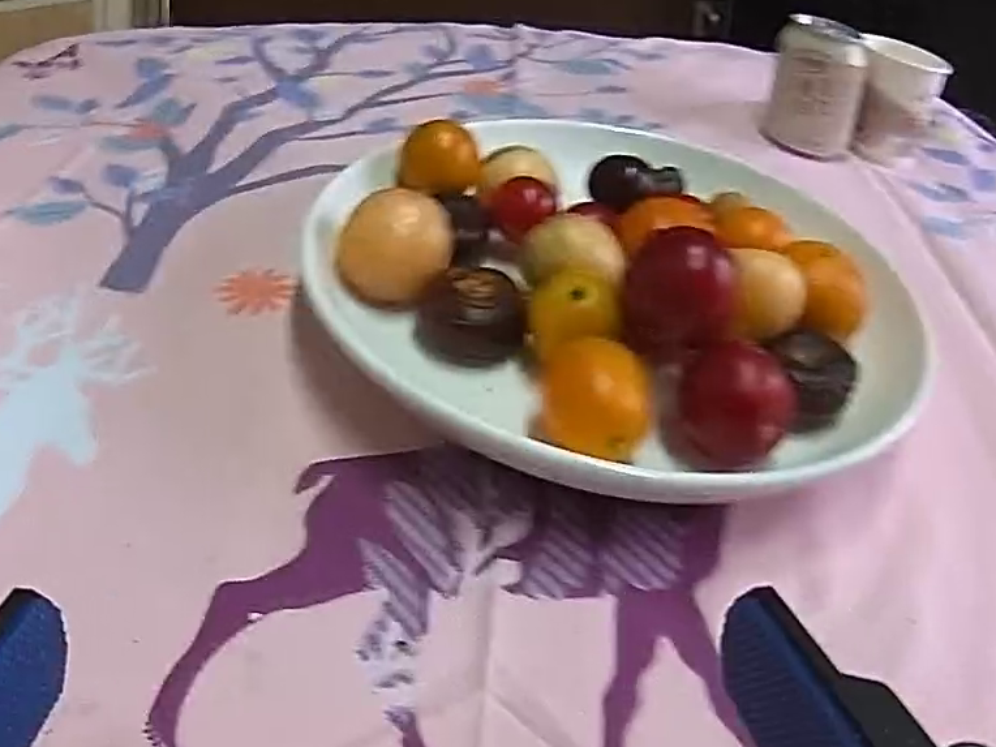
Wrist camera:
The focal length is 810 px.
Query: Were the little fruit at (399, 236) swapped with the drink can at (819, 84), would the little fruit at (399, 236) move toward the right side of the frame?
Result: yes
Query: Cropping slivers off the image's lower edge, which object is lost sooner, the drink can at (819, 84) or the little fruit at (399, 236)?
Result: the little fruit
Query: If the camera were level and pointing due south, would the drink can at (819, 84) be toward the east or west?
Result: west
